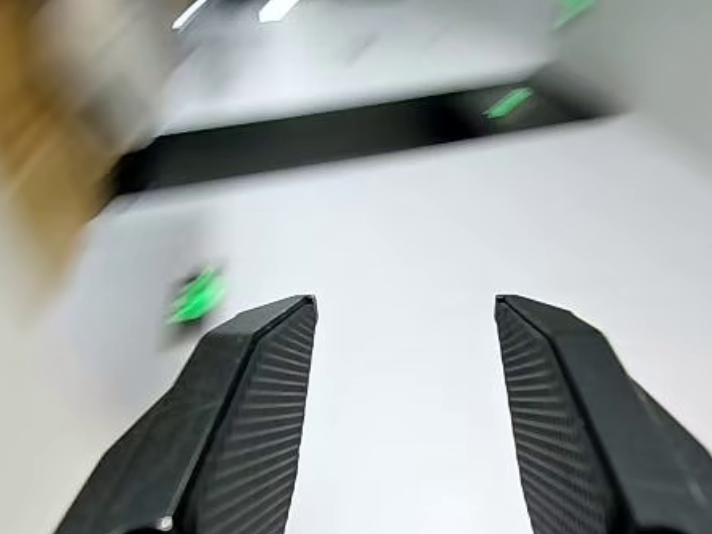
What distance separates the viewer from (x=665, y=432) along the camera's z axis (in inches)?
2.24

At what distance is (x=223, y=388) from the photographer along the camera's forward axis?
0.068 m

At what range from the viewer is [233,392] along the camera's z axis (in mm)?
67

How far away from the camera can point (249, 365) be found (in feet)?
0.234

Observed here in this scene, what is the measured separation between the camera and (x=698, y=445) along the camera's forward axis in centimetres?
5.6

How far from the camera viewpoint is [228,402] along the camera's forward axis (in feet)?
0.218

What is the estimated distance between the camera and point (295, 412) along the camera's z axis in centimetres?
9.0

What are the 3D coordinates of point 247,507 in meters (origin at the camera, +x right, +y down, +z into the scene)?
(-0.015, 0.033, 0.069)

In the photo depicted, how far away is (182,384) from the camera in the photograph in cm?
7.4

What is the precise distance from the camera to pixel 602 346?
0.230ft
